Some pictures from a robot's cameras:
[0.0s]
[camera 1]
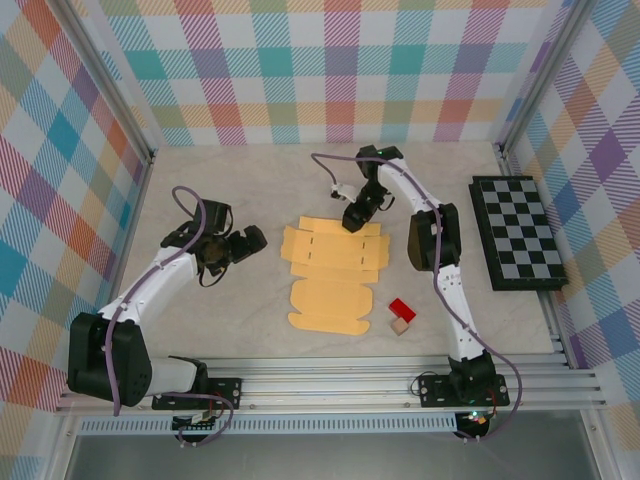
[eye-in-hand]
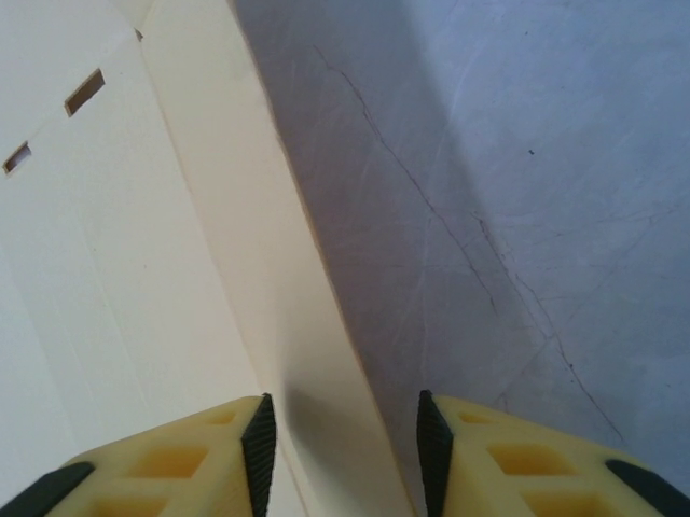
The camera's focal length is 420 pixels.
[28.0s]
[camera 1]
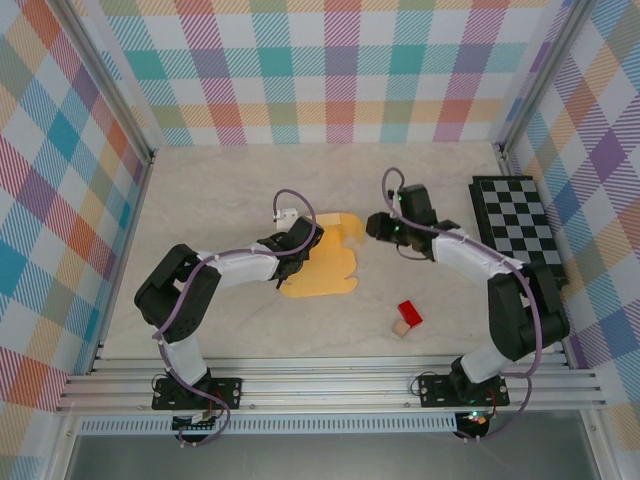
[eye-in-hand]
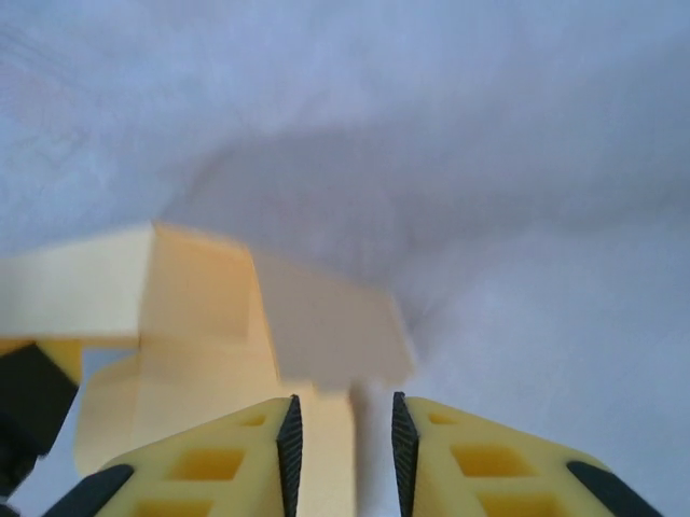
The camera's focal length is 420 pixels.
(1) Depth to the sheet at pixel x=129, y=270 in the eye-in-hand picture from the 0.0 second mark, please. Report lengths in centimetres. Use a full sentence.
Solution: The z-distance from the camera to the sheet at pixel x=129, y=270 in the eye-in-hand picture from the 0.0 second mark is 12.4 centimetres.
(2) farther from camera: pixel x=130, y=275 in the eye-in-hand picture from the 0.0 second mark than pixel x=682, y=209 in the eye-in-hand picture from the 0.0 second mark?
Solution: Yes
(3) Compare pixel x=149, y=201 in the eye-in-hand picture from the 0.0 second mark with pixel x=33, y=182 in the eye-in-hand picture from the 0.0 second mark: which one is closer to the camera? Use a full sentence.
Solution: Comparing how far pixel x=149, y=201 in the eye-in-hand picture from the 0.0 second mark and pixel x=33, y=182 in the eye-in-hand picture from the 0.0 second mark are from the camera, the nearer is pixel x=149, y=201 in the eye-in-hand picture from the 0.0 second mark.
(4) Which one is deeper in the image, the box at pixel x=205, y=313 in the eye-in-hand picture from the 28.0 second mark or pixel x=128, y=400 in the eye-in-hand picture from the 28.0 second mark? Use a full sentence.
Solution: Comparing pixel x=128, y=400 in the eye-in-hand picture from the 28.0 second mark with the box at pixel x=205, y=313 in the eye-in-hand picture from the 28.0 second mark, the object at greater depth is pixel x=128, y=400 in the eye-in-hand picture from the 28.0 second mark.
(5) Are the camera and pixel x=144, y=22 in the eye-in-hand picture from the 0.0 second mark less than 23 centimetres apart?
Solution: Yes
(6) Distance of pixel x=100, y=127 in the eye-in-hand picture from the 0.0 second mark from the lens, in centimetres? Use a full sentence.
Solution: The camera depth at pixel x=100, y=127 in the eye-in-hand picture from the 0.0 second mark is 11.9 centimetres.
